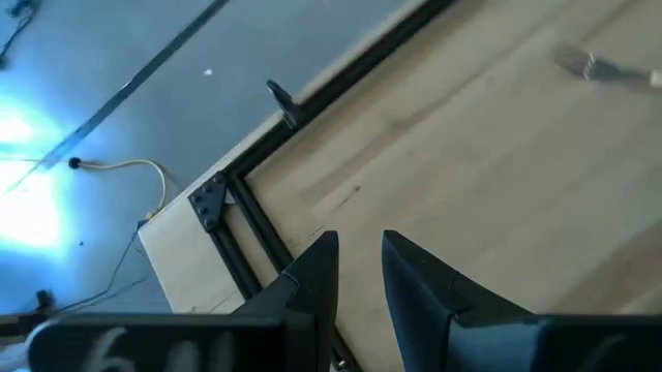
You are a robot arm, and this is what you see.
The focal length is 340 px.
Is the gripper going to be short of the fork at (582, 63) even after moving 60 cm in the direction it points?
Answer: No
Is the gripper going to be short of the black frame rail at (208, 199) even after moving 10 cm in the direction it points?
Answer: Yes
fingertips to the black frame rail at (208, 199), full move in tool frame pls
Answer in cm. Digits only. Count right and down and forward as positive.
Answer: [-17.9, 11.1, 31.9]
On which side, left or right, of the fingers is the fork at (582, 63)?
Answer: right
